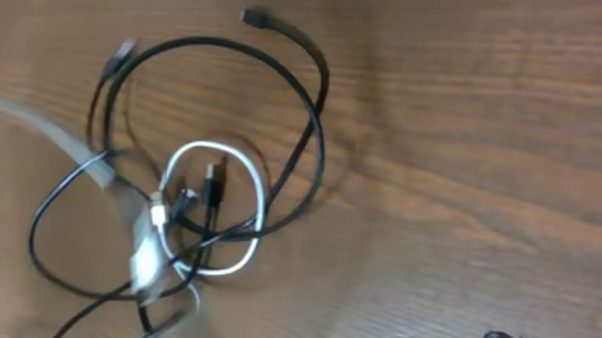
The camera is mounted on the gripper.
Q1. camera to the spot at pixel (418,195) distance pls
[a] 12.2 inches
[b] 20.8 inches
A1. a

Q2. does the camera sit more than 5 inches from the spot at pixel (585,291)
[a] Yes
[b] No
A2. a

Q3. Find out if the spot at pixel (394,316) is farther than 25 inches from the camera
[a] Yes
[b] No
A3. b

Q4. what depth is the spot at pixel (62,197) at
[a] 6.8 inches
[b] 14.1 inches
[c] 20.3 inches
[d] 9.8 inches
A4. c

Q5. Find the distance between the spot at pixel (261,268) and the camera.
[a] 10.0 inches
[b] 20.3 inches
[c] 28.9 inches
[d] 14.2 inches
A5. d

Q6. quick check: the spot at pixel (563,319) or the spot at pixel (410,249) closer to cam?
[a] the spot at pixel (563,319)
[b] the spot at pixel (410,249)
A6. a

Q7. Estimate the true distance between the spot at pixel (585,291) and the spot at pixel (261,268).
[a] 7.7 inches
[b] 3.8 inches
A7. a

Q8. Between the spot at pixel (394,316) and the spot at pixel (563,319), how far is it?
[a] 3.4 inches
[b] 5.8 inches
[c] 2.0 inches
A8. a

